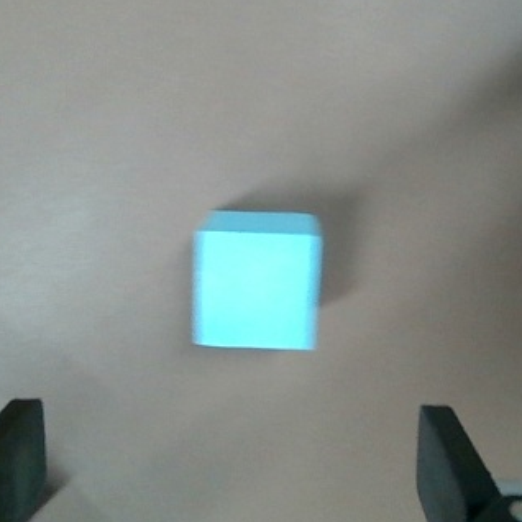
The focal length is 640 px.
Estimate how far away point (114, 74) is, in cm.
36.9
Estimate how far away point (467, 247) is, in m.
0.377
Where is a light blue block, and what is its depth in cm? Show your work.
Position in the image: (258, 260)
Opposite edges: (255, 346), (258, 212)
Size in pixels = sqrt((258 - 255)^2 + (346 - 212)^2) = 134 px
Real size: about 7.4 cm
Distance from the camera = focal length * real size / size in pixels = 640 * 7.4 / 134 = 35.3 cm
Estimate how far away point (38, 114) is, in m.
0.374
